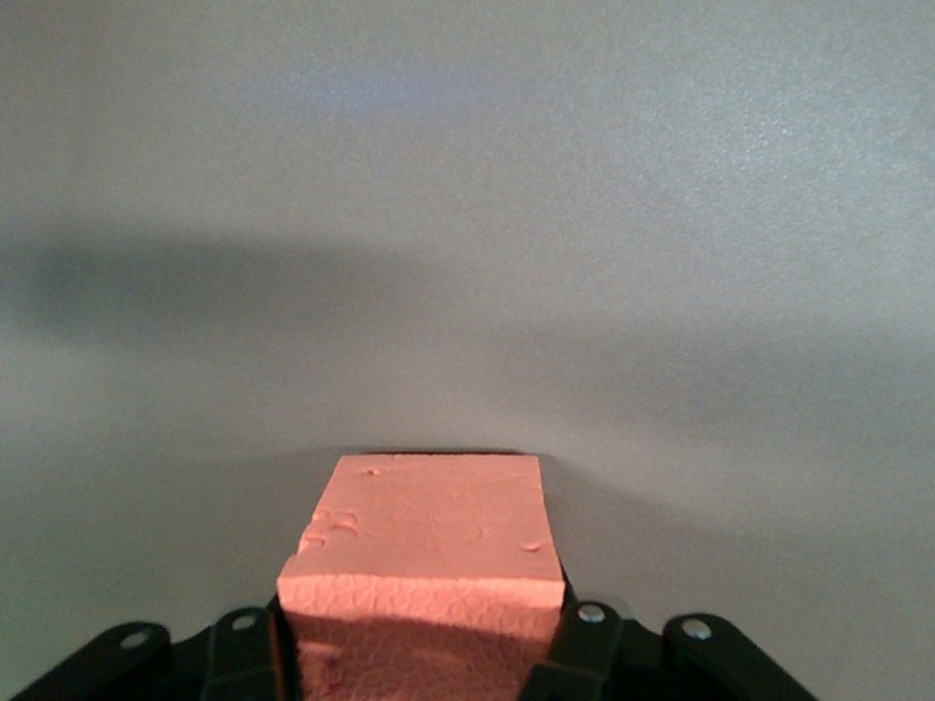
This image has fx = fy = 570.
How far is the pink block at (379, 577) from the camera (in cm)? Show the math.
Real span ≈ 5.8 cm
Edges: (279, 577), (561, 577)
Span in the image = 561 - 279 = 282 px
Depth = focal length · real span / span in the image = 570 · 5.8 / 282 = 11.7 cm
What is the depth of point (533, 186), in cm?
16.1
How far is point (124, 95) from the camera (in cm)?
16.1
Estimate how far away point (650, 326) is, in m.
0.167
